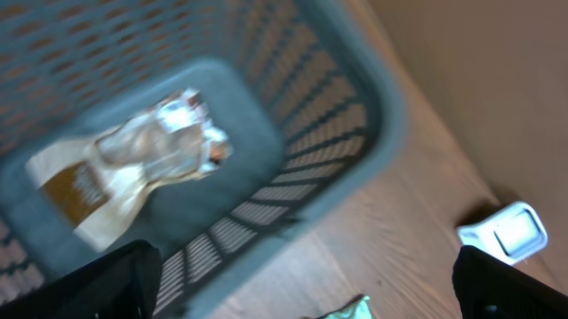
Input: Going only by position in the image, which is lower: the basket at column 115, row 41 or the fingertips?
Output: the fingertips
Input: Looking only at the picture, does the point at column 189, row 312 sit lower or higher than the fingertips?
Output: lower
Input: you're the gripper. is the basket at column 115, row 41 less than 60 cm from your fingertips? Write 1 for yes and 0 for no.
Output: 1
